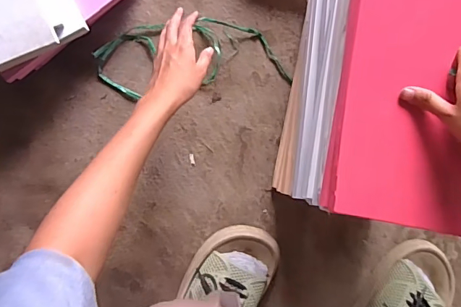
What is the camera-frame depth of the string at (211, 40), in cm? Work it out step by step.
Edge pixels: (96, 69), (272, 50)
Real span parallel to the image plane ≈ 26.9 cm
Span in pixels = √((272 - 96)² + (69 - 50)²) = 177 px
Focal length ≈ 420 px
Distance = focal length · real span / span in pixels = 420 · 26.9 / 177 = 63.8 cm
